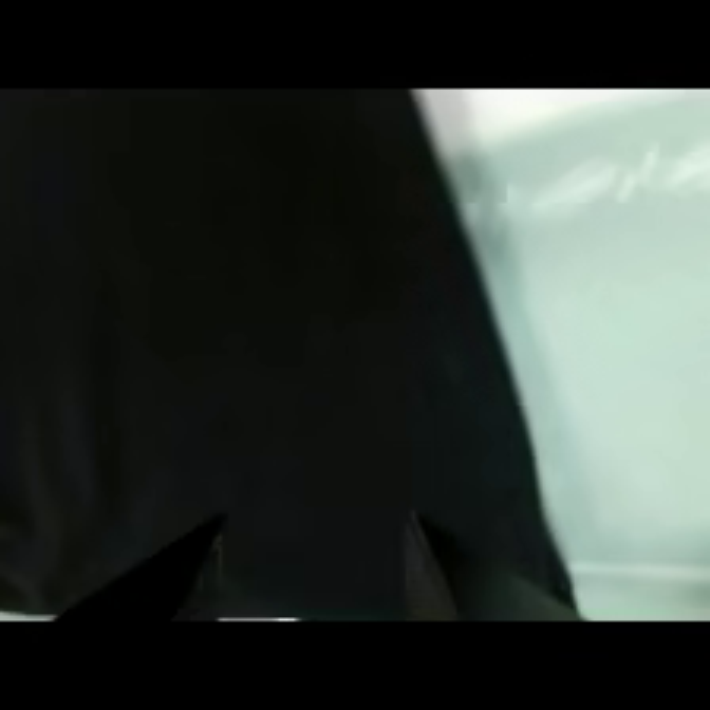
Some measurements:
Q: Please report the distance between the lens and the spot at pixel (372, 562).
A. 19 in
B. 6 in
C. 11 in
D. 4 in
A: C
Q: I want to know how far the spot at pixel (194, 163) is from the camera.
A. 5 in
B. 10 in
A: B
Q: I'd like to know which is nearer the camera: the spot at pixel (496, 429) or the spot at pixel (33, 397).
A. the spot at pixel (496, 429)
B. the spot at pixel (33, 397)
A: A
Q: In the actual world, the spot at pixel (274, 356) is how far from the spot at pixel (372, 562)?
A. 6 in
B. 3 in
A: B
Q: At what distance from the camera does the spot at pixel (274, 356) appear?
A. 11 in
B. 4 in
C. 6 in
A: A
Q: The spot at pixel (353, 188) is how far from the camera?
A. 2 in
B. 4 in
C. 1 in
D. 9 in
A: D
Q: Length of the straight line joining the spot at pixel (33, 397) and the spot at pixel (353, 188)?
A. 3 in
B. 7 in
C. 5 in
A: B
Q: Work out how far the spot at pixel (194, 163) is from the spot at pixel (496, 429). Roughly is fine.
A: 6 in
